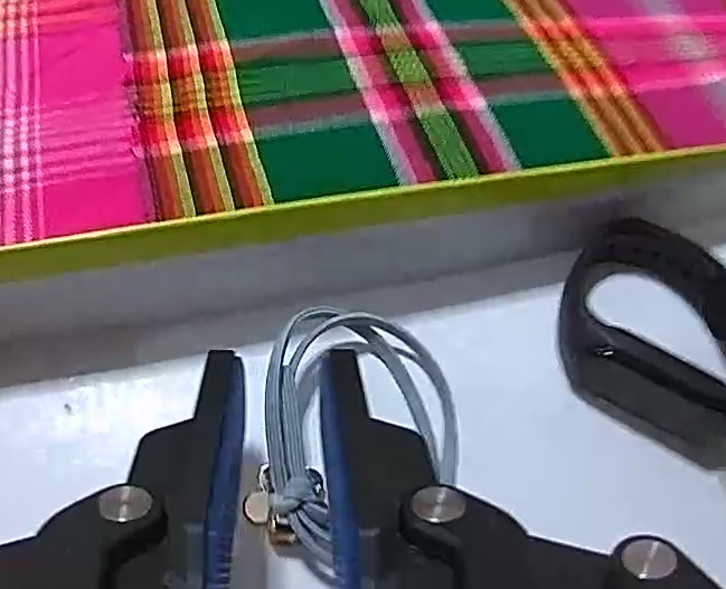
the point at (699, 373) observed depth (centimeters):
15
the green-rimmed tray at (96, 248) distance from lens (centimeters):
13
depth reading for the point at (102, 588) (centimeters):
7
distance between the point at (305, 361) and the point at (43, 268) (centimeters):
6
the point at (661, 291) camera range (centimeters):
19
measured depth of the point at (237, 336) (centimeters):
15
viewer distance to the point at (290, 245) (centimeters):
14
